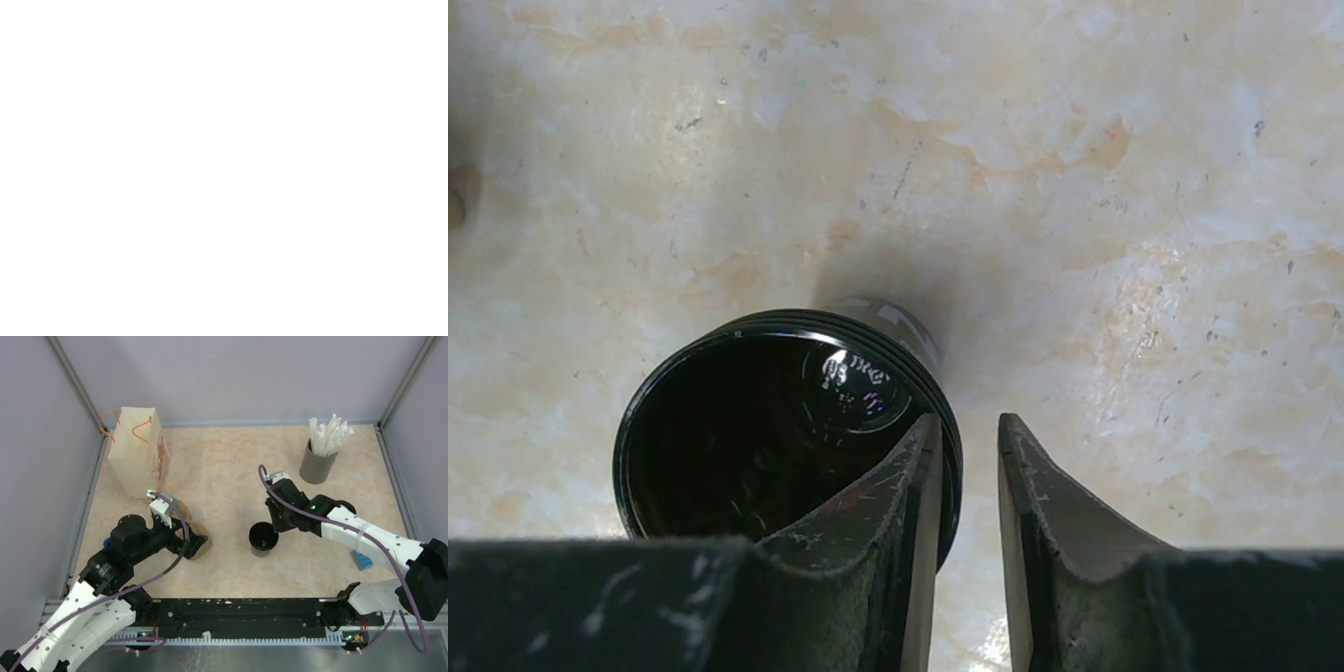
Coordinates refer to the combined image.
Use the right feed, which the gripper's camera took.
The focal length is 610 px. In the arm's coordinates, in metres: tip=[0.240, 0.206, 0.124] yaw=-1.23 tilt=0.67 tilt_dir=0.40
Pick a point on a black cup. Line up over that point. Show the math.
Black cup: at (756, 435)
Where the gripper would land: (986, 336)
Error right in the picture ≈ -0.073 m
Error up in the picture ≈ -0.022 m
Picture right, in the arm's axes = (cos(yaw), sin(yaw)) = (cos(-1.23), sin(-1.23)) = (0.334, -0.942)
Picture up, in the arm's axes = (-sin(yaw), cos(yaw)) = (0.942, 0.334)
Move = error right × picture right + error up × picture up = -0.073 × (0.334, -0.942) + (-0.022) × (0.942, 0.334) = (-0.045, 0.061) m
Goal = tip + move = (0.240, 0.206) + (-0.045, 0.061) = (0.195, 0.267) m
Length of the move = √((-0.045)² + 0.061²) = 0.076 m
Lined up before the move (within 0.02 m)? 0.076 ≥ 0.02, so no
